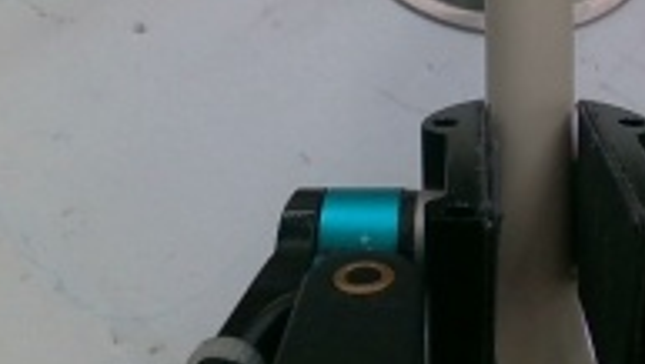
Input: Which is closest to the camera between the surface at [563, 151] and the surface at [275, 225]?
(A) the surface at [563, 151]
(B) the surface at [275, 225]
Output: A
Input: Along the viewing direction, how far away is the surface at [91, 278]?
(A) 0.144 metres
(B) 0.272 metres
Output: B
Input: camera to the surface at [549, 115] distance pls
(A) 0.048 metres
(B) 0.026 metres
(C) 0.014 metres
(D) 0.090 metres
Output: D
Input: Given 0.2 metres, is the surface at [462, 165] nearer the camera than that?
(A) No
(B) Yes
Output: B
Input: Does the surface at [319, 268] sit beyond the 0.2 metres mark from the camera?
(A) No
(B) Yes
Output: A
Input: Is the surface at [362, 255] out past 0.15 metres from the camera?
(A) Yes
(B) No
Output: B
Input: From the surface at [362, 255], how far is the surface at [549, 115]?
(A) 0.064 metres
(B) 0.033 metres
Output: B
